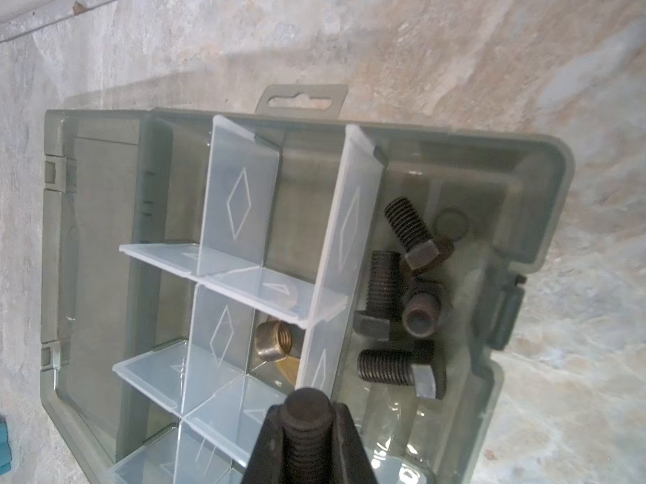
Along the camera's viewing axis, the surface at (x=186, y=415) is 15.0 cm out.
A straight line from the surface at (x=220, y=407) to the surface at (x=548, y=123) would be 21.0 cm long.
The held screw seen at (x=307, y=408) sits 8.3 cm from the camera.
Measured from the camera, the farther of the surface at (x=220, y=407) and the surface at (x=211, y=170) is the surface at (x=220, y=407).
The surface at (x=534, y=444) appears at a camera distance of 13.3 cm.
